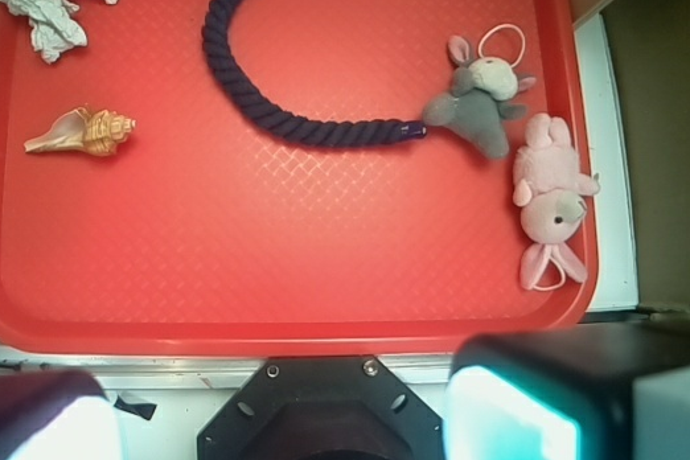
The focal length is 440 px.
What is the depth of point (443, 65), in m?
0.297
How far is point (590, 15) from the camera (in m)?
0.285
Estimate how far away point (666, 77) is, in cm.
26.4
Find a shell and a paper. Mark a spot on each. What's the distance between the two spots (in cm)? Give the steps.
Shell: at (83, 134), depth ~ 27.4 cm
Paper: at (53, 4), depth ~ 28.4 cm
Offset in the image plane ~ 9.6 cm
Depth offset = 28.4 - 27.4 = 1.0 cm
Total distance = sqrt(offset in the image plane**2 + depth offset**2) = sqrt(9.6**2 + 1.0**2) = 9.7 cm
